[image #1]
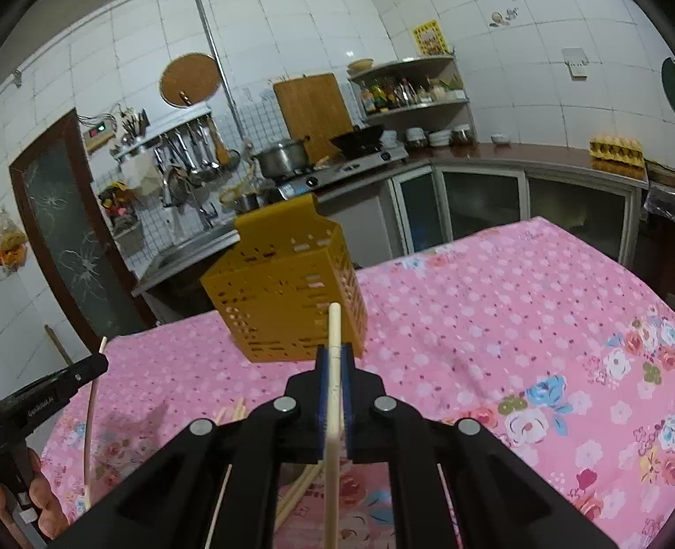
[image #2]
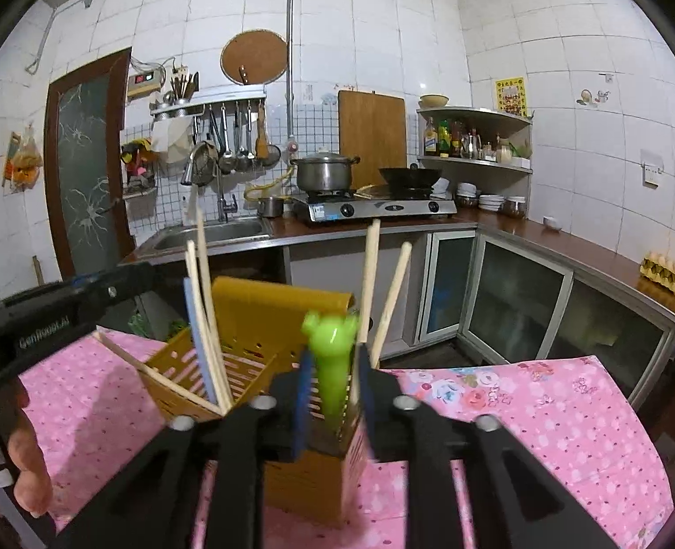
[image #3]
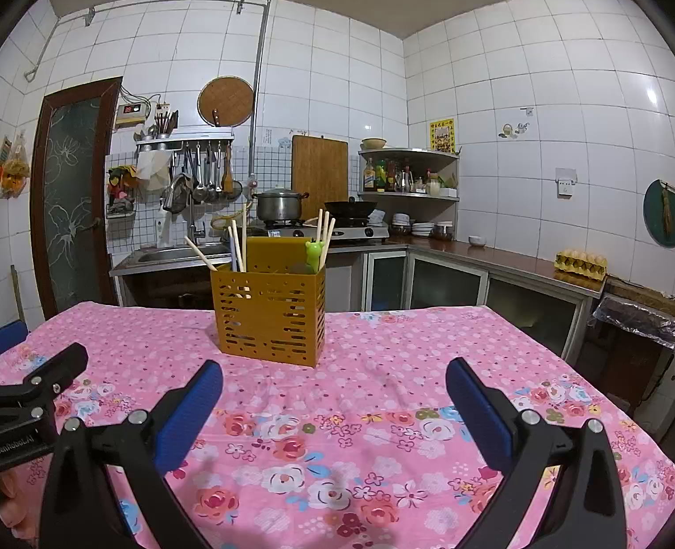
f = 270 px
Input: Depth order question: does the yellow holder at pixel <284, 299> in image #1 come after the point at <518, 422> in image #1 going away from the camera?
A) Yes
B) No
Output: A
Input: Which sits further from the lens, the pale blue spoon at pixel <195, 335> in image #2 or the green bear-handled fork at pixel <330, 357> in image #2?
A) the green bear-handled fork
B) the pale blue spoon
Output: B
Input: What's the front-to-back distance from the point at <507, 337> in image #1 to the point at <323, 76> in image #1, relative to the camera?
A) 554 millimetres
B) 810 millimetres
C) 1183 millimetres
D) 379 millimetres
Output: C
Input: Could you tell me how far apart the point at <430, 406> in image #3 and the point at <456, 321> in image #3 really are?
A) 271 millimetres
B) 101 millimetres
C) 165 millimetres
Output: A
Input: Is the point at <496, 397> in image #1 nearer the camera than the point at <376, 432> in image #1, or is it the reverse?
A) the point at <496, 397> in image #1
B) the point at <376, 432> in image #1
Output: B
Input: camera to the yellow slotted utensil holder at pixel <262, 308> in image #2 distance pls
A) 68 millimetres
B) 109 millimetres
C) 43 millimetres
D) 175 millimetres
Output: D
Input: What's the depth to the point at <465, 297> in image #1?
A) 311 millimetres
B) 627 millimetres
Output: A
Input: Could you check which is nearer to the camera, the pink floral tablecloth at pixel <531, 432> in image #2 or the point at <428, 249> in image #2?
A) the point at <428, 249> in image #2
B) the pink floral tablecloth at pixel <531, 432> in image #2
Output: B
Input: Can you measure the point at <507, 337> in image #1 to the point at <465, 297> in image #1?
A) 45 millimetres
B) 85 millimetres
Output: B
